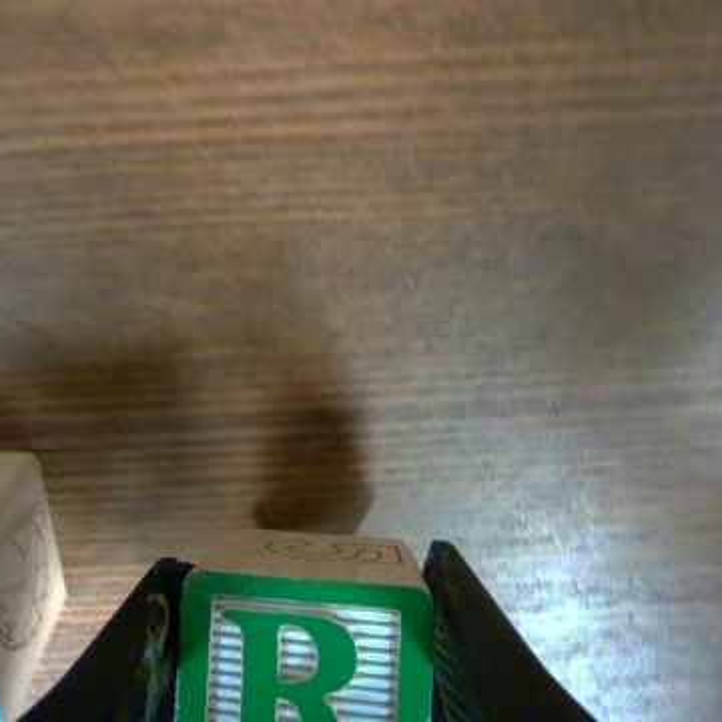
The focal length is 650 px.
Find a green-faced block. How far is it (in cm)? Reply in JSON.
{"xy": [303, 602], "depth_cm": 7.7}
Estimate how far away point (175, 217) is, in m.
0.096
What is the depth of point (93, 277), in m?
0.099
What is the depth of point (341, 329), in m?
0.103
